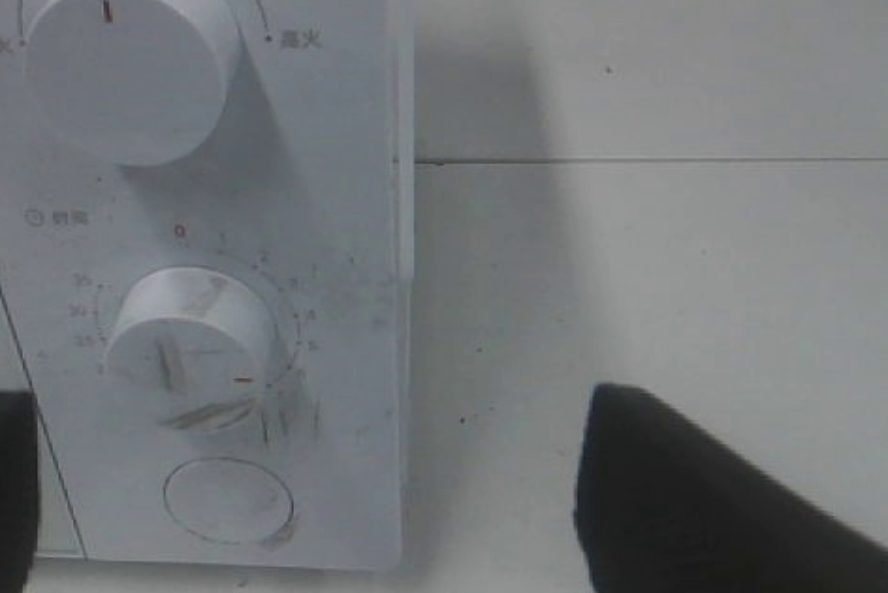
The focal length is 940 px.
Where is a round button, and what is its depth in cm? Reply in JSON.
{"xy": [226, 501], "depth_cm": 25.7}
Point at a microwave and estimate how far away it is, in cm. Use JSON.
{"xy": [59, 64], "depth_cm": 16.7}
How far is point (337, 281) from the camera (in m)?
0.210
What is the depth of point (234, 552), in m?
0.270
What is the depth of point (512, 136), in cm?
50.4
